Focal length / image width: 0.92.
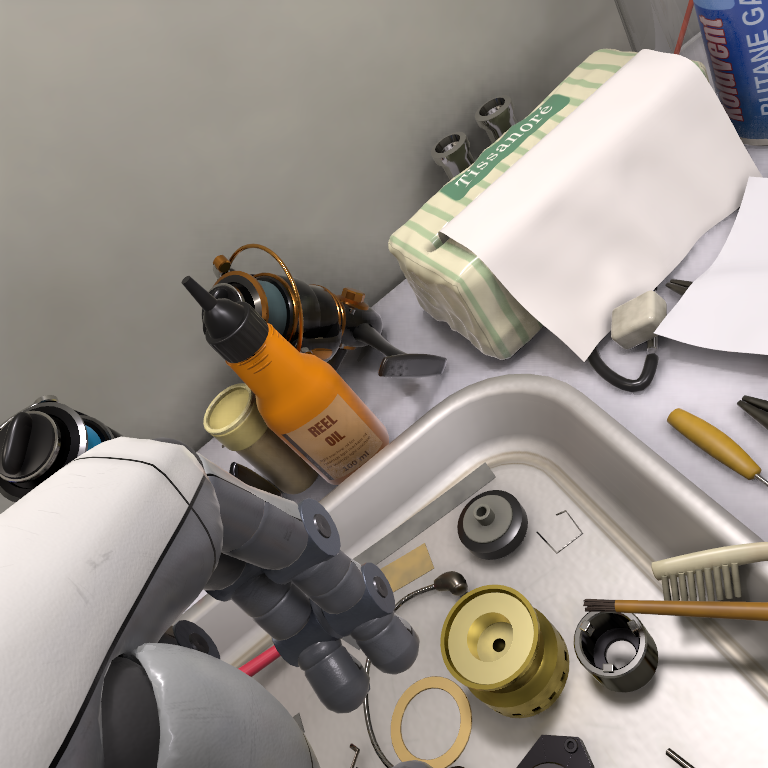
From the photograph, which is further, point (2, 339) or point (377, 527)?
point (2, 339)

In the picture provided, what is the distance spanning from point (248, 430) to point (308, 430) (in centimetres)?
3.6

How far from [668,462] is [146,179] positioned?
1.068 feet

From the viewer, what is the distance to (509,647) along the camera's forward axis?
0.28m

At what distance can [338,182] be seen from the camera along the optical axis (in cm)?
46.9

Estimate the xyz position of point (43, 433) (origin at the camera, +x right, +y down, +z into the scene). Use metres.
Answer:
(-0.163, 0.024, 0.343)

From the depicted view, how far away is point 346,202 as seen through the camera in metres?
0.48

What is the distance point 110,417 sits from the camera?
19.17 inches

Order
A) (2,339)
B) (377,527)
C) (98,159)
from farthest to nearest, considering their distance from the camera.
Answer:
1. (2,339)
2. (98,159)
3. (377,527)

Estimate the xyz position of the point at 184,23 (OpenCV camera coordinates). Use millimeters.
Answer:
(-109, -196, 389)

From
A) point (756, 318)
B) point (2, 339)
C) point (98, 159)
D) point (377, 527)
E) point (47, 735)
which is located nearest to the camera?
point (47, 735)

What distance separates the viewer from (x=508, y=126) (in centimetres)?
46.0

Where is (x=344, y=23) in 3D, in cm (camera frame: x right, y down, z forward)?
(-2.3, -21.3, 42.2)

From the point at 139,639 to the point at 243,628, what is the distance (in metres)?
0.30

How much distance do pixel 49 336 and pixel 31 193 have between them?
0.09 metres

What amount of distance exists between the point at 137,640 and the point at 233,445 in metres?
0.30

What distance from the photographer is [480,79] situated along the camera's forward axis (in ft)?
1.55

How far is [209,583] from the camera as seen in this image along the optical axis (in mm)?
173

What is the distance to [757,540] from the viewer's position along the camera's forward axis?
25.6cm

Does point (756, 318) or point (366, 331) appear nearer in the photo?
point (756, 318)

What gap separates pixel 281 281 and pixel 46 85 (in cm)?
15.9

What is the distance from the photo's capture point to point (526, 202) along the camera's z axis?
0.37m

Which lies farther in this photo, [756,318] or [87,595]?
[756,318]
